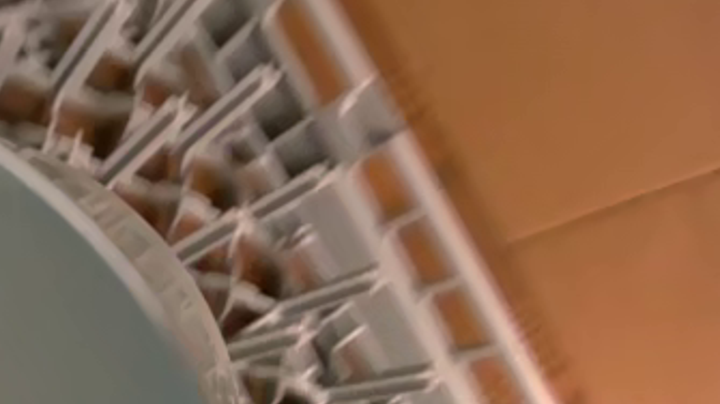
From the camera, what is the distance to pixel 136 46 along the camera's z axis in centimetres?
37.0

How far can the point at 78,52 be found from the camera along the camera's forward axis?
338mm

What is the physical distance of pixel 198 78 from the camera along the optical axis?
396 mm

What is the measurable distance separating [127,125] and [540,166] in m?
0.29

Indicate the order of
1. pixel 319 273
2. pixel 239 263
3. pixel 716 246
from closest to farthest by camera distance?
pixel 239 263 < pixel 319 273 < pixel 716 246

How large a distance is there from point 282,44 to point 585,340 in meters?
0.32

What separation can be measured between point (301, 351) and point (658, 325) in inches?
10.22

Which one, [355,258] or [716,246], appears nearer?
[355,258]

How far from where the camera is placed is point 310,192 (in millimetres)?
381

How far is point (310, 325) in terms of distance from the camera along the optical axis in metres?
0.38

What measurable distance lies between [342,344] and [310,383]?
0.03 m

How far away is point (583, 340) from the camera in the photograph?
1.759ft

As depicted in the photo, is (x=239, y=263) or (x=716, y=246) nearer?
(x=239, y=263)

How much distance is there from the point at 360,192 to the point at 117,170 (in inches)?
5.08

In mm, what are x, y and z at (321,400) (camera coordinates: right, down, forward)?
(-21, 106, 371)

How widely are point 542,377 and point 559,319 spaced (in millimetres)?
183

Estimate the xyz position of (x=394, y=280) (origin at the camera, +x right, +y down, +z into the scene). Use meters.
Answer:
(0.017, 0.042, 0.381)

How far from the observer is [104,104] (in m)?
0.35

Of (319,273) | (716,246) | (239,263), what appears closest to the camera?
(239,263)

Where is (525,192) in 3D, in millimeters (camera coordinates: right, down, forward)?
(113, -6, 525)

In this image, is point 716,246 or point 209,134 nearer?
point 209,134

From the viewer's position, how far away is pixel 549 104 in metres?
0.49

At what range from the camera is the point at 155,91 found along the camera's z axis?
372 millimetres
